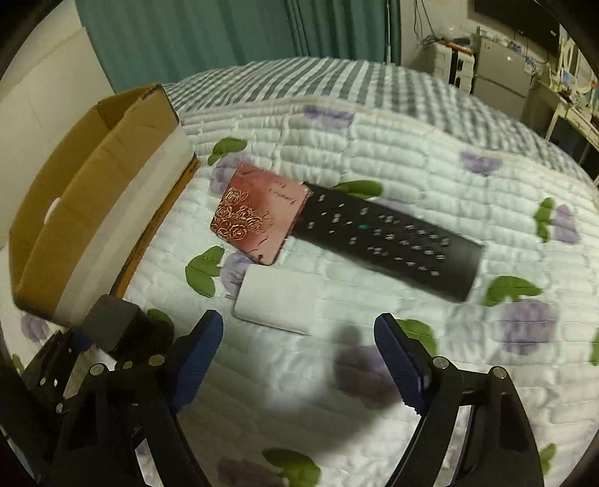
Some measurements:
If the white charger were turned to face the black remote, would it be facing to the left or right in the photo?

Right

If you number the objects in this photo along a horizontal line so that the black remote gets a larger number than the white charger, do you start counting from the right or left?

Left

